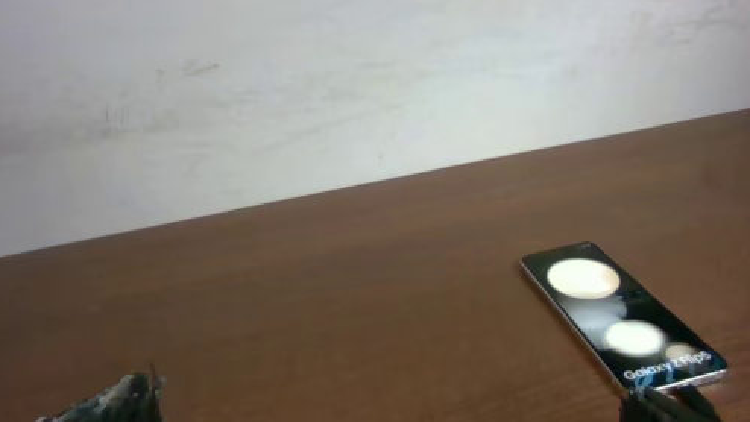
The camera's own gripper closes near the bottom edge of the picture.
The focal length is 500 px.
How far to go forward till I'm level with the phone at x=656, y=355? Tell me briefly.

18.4 cm forward.

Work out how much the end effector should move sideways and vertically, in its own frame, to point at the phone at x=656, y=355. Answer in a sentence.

It's 16.9 cm right and 14.0 cm down in the gripper's frame.

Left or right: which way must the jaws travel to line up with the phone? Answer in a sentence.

Pretty sure it's right.

